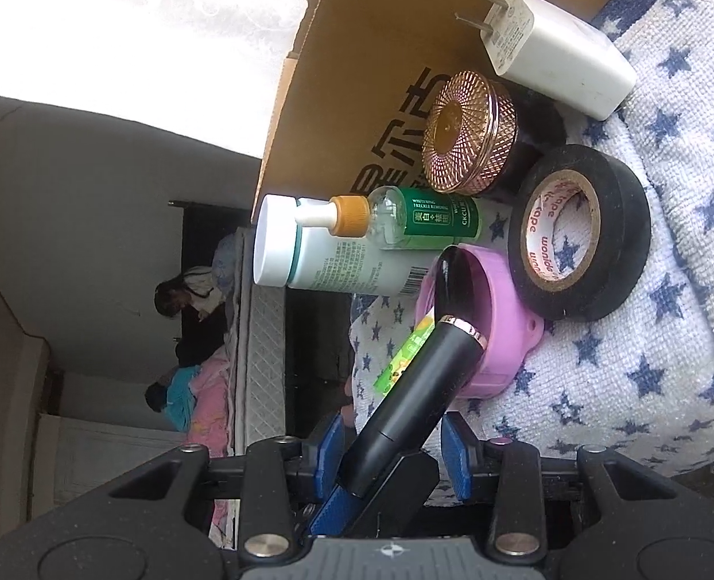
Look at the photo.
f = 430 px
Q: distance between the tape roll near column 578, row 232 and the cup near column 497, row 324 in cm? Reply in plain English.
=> As the crow flies, the tape roll near column 578, row 232 to the cup near column 497, row 324 is 4.7 cm.
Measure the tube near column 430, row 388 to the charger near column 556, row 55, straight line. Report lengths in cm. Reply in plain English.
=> Measured in 3D, the distance from the tube near column 430, row 388 to the charger near column 556, row 55 is 11.4 cm.
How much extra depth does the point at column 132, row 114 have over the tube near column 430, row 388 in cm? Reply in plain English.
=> Relative to the tube near column 430, row 388, the point at column 132, row 114 is further back by 30.0 cm.
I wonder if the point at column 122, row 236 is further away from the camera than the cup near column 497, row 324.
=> yep
